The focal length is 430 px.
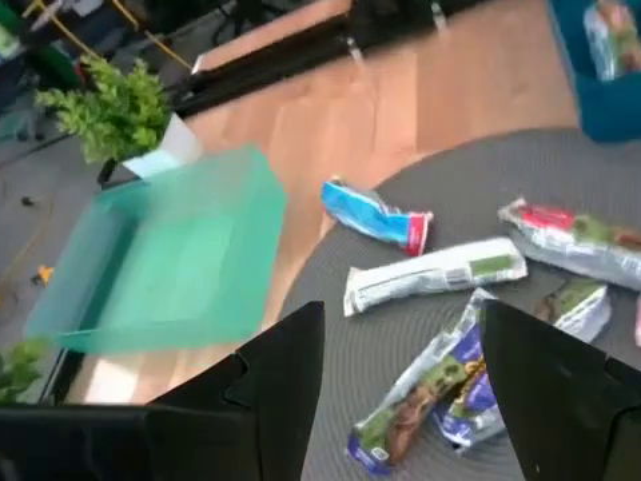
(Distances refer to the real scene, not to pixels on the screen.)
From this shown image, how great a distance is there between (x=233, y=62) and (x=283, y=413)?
2.262ft

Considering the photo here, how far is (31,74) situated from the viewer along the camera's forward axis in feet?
12.620

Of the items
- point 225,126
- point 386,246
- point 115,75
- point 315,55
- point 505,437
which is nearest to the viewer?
point 505,437

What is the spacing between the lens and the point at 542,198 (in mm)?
311

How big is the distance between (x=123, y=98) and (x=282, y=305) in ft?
0.994

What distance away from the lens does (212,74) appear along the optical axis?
689 millimetres

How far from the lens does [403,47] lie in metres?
0.506

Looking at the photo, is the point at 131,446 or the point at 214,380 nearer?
the point at 131,446

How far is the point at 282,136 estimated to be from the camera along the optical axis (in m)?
0.534

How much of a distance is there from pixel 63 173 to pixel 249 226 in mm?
3388

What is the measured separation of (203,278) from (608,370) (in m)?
0.436

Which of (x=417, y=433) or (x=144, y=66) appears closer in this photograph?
(x=417, y=433)

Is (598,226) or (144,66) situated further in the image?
(144,66)

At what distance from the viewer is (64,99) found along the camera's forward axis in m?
0.498

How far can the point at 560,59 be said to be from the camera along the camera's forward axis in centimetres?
37.6

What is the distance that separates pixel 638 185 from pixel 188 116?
609mm

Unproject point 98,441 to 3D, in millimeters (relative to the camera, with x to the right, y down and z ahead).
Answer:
(-19, 17, 38)

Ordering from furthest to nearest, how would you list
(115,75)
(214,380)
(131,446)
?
1. (115,75)
2. (214,380)
3. (131,446)

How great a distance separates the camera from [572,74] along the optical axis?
31.8 centimetres

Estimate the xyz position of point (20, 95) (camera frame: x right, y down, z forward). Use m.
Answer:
(-2.708, -1.314, 4.095)

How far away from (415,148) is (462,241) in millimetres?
121

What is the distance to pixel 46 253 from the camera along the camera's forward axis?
2672 mm

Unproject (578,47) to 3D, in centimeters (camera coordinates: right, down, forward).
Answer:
(23.2, -17.3, 37.0)
